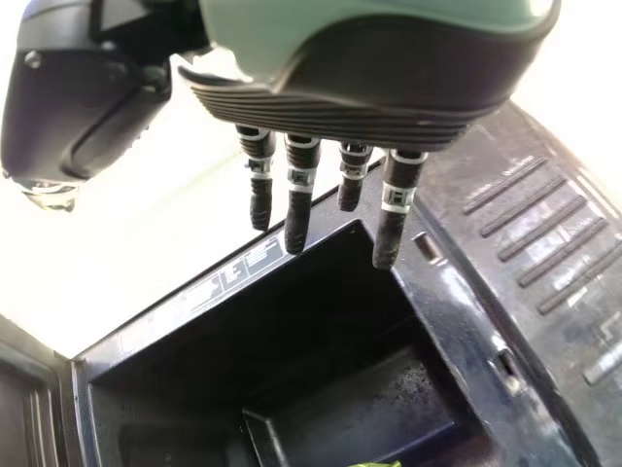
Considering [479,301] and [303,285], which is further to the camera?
[303,285]

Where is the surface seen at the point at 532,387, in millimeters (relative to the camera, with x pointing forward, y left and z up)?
(156, -112, -96)

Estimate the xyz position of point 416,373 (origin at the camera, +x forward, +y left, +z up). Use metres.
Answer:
(0.447, -0.126, -0.223)

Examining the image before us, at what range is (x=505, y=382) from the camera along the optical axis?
0.543 feet

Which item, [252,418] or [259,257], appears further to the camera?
[252,418]

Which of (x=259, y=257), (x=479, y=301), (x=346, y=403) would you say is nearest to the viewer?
(x=479, y=301)

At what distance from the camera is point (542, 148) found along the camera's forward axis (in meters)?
0.19

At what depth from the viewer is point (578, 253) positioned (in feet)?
0.50

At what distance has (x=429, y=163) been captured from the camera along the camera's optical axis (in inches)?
8.68

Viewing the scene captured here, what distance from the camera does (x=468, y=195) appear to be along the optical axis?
0.650ft

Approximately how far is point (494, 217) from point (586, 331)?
8.0cm

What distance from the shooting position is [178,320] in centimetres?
25.6

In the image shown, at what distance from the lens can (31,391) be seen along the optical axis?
0.688 ft

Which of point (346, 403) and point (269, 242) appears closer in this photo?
point (269, 242)

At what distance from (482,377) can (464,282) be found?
5.8 cm

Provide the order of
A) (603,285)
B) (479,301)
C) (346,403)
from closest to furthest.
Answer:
1. (603,285)
2. (479,301)
3. (346,403)

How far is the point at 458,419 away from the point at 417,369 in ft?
0.30

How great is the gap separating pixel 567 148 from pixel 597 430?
0.16 m

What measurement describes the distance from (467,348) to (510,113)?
152 millimetres

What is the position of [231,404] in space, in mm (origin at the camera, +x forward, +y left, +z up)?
(446, 131, -274)

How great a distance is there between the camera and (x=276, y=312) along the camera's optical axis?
0.957 ft

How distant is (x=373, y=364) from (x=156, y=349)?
31.1cm

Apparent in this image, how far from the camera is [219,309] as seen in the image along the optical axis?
25.6cm
